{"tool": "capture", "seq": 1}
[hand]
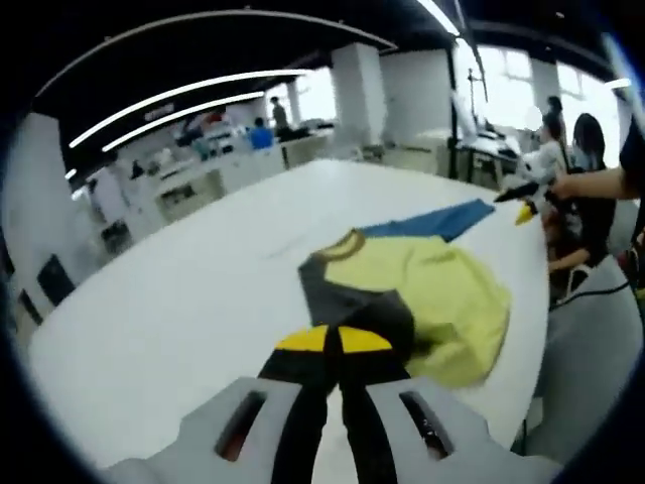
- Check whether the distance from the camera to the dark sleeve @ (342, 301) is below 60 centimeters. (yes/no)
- Yes
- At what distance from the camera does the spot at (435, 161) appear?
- 208 centimeters
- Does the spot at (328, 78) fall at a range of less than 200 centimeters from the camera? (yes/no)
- No
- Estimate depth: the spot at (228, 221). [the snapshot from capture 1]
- 68 centimeters
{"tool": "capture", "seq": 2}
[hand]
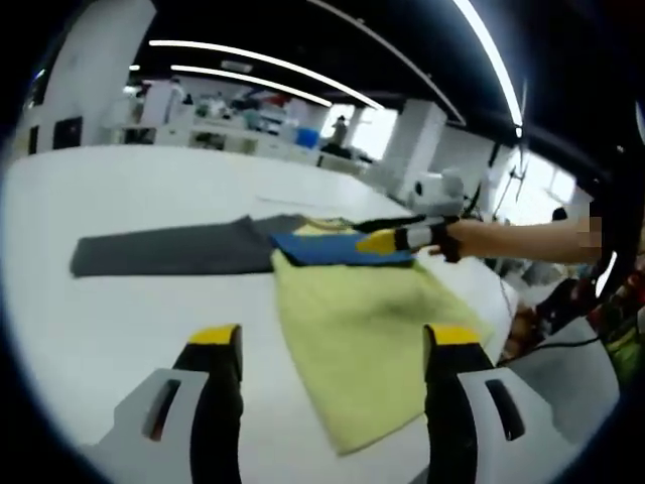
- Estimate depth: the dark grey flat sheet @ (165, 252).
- 23 centimeters
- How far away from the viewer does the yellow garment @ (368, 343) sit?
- 22 centimeters
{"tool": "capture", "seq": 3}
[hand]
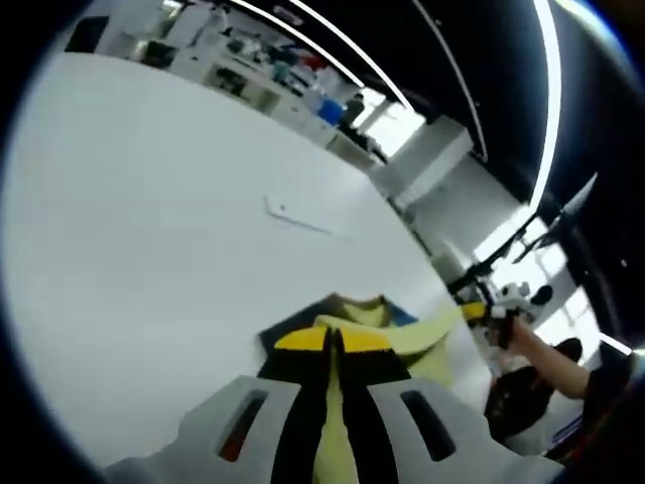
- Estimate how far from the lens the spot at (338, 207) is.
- 53 centimeters
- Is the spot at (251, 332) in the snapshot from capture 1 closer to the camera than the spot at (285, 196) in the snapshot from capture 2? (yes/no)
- Yes
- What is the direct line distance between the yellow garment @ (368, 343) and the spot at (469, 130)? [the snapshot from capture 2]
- 541 centimeters
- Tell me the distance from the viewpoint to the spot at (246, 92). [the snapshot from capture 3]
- 323 centimeters
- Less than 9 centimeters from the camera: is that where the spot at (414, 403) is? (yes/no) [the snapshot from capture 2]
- No
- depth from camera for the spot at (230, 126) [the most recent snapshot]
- 44 centimeters
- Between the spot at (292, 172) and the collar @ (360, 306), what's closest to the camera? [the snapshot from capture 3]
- The collar @ (360, 306)
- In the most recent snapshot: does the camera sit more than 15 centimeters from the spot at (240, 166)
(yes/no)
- Yes
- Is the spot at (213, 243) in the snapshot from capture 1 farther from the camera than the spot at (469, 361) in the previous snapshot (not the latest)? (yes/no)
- Yes
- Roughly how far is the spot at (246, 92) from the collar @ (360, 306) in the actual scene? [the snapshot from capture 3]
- 445 centimeters
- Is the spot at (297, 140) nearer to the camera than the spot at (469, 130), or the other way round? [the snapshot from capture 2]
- The spot at (297, 140)
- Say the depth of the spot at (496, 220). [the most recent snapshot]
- 353 centimeters
